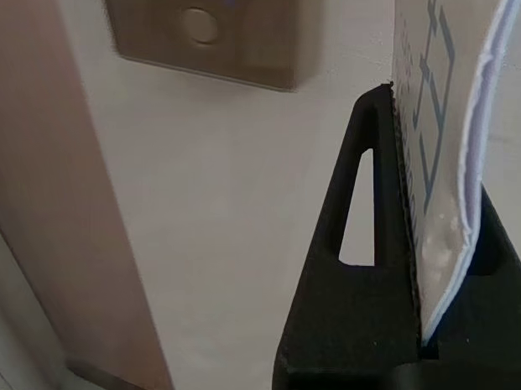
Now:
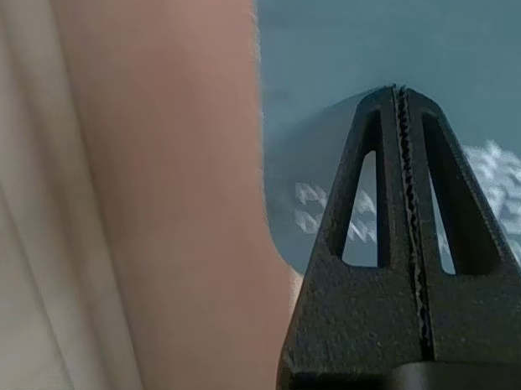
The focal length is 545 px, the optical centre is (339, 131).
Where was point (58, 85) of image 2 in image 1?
out of view
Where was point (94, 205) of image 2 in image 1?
out of view
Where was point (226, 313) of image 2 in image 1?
[94, 204]
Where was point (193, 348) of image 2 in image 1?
[71, 244]
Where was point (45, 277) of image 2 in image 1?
out of view
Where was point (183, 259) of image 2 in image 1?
[38, 156]
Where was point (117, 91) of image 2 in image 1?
out of view
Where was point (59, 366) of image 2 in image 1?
out of view
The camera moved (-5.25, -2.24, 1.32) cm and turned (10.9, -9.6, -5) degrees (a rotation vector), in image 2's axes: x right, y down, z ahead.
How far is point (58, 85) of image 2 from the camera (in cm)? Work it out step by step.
Match in image 1: out of view, so can't triangulate
Depth ≈ 49.5 cm
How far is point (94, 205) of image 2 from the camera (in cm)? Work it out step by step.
Match in image 1: out of view, so can't triangulate
Depth ≈ 57.8 cm
